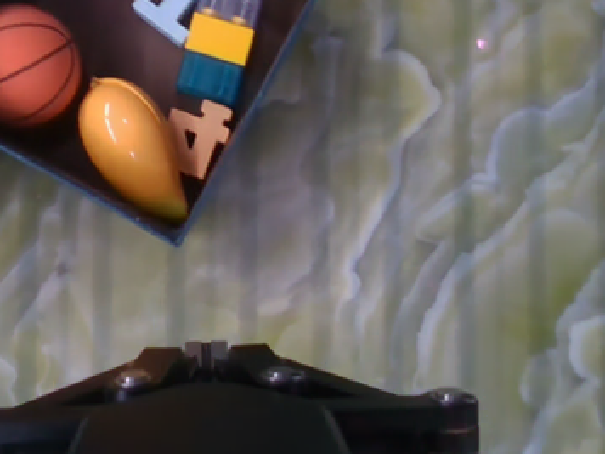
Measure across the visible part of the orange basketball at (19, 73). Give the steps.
Physical size ≈ 5.8 cm
Endpoints: (19, 5), (19, 126)
Apparent size = 126 − 5 = 121 px
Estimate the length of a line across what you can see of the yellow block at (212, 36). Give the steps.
Physical size ≈ 3.2 cm
Endpoints: (190, 30), (251, 48)
Apparent size = √((251 − 190)² + (48 − 30)²) = 64 px
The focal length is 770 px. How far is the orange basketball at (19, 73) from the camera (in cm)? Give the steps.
Depth = focal length × physical size ÷ apparent size = 770 × 5.8 ÷ 121 = 36.9 cm
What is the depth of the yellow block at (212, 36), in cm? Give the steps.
Depth = focal length × physical size ÷ apparent size = 770 × 3.2 ÷ 64 = 38.5 cm
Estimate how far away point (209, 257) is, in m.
0.42
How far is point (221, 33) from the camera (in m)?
0.39
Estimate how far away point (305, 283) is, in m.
0.42
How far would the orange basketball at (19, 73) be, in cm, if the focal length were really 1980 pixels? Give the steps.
Depth = focal length × physical size ÷ apparent size = 1980 × 5.8 ÷ 121 = 94.9 cm
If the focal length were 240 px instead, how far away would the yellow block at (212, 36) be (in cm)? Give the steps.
Depth = focal length × physical size ÷ apparent size = 240 × 3.2 ÷ 64 = 12.0 cm
